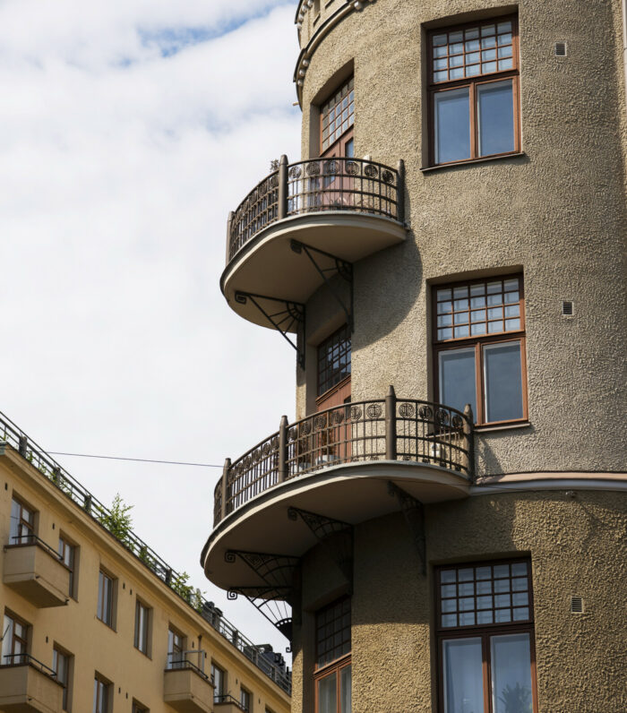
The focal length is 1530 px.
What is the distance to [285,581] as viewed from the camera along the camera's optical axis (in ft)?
87.9

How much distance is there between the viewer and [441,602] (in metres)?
22.8

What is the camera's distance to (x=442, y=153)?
25.7m

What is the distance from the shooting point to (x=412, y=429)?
2345 centimetres

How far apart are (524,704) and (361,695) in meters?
2.64

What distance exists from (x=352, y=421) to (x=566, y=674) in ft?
16.6

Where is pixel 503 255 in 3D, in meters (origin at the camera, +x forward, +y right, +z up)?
(24.12, 3.01, 1.59)

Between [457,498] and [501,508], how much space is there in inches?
28.4

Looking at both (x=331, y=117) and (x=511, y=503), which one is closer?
(x=511, y=503)

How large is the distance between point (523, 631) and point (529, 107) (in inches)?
342

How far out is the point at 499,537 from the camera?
73.6 ft

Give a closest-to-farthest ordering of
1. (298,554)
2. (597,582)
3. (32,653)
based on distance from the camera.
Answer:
(597,582) → (298,554) → (32,653)

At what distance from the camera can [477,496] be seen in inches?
900

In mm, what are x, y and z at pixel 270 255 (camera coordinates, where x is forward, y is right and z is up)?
(26188, -746, 1730)

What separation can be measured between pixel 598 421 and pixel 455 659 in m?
4.12

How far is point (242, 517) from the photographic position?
24438 mm

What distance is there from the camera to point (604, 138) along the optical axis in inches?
976

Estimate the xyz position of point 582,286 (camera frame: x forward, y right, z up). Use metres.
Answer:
(23.70, 4.18, 1.09)

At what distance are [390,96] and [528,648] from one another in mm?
10018

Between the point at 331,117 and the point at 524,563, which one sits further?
the point at 331,117

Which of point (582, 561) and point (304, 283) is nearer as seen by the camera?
point (582, 561)

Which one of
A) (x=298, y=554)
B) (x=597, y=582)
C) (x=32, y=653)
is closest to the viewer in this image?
(x=597, y=582)

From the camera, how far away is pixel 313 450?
23.4 m
